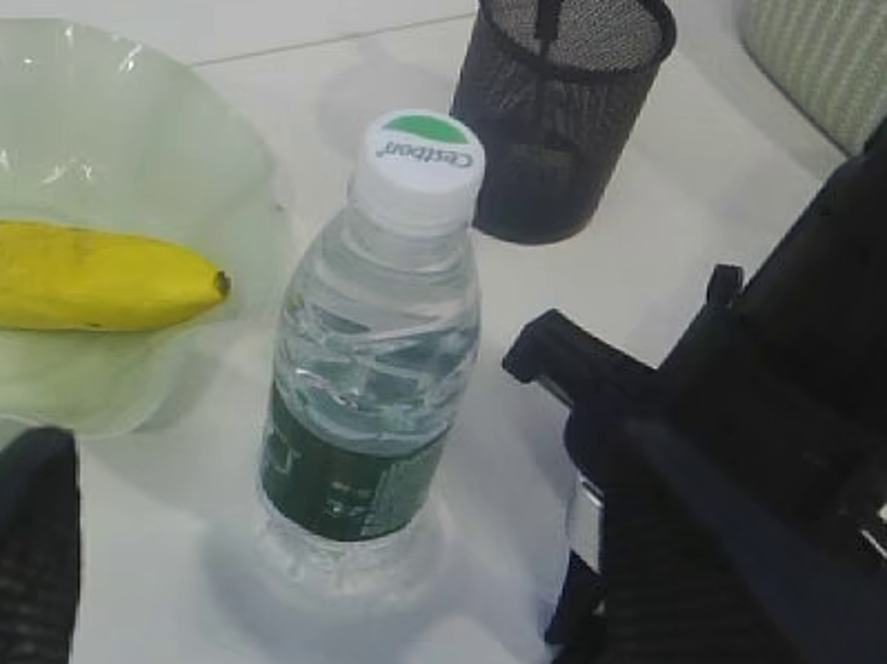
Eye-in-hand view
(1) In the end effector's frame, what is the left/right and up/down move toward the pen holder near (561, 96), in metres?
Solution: right by 0.091 metres, down by 0.041 metres
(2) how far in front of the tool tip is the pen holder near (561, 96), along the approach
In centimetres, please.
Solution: 33.0 centimetres
